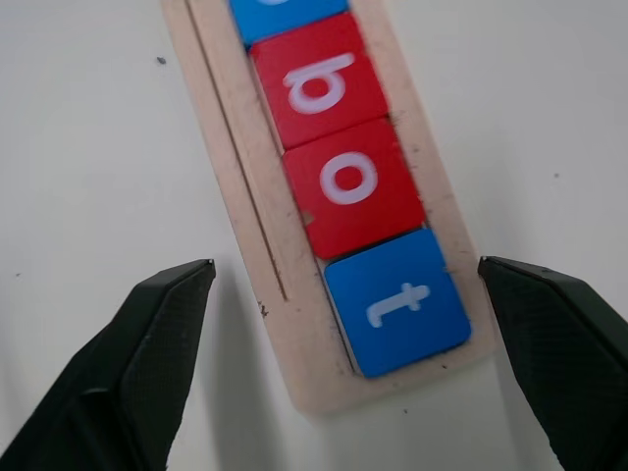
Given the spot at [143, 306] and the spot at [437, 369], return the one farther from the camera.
spot at [437, 369]

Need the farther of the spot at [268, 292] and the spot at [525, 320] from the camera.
spot at [268, 292]

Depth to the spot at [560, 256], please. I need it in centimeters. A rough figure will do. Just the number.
11

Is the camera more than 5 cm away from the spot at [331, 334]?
Yes

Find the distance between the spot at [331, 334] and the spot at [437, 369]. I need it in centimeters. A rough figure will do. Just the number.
3

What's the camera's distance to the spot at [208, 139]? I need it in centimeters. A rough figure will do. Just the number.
11

